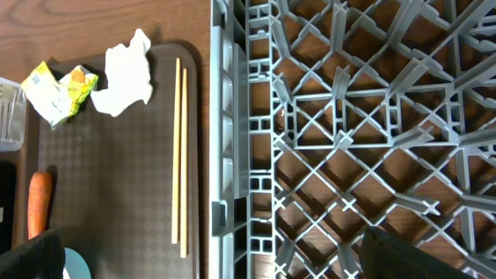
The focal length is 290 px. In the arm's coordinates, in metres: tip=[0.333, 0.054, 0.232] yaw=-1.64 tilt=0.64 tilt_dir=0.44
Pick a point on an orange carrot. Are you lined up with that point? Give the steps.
Orange carrot: at (40, 180)
Where the gripper would land if lowered straight down: (289, 204)
Offset right in the picture ~ -0.357 m
Offset up in the picture ~ 0.024 m
Picture right, in the arm's axes = (cos(yaw), sin(yaw)) = (cos(-1.64), sin(-1.64)) = (-0.069, -0.998)
Picture up, in the arm's axes = (-sin(yaw), cos(yaw)) = (0.998, -0.069)
Move = offset right * picture right + offset up * picture up = -0.357 * (-0.069, -0.998) + 0.024 * (0.998, -0.069) = (0.049, 0.355) m
New position = tip + move = (0.333, 0.054) + (0.049, 0.355) = (0.382, 0.409) m
Distance to move = sqrt(0.049**2 + 0.355**2) = 0.358 m
Lined up (within 0.02 m)? 0.358 >= 0.02, so no
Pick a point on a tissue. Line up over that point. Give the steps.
Tissue: at (127, 66)
Where the gripper would land if lowered straight down: (289, 204)
Offset right in the picture ~ -0.205 m
Offset up in the picture ~ 0.177 m
Picture right, in the arm's axes = (cos(yaw), sin(yaw)) = (cos(-1.64), sin(-1.64)) = (-0.069, -0.998)
Picture up, in the arm's axes = (-sin(yaw), cos(yaw)) = (0.998, -0.069)
Move = offset right * picture right + offset up * picture up = -0.205 * (-0.069, -0.998) + 0.177 * (0.998, -0.069) = (0.191, 0.192) m
New position = tip + move = (0.333, 0.054) + (0.191, 0.192) = (0.524, 0.246) m
Distance to move = sqrt(0.191**2 + 0.192**2) = 0.271 m
Already lined up (within 0.02 m)? 0.271 >= 0.02, so no
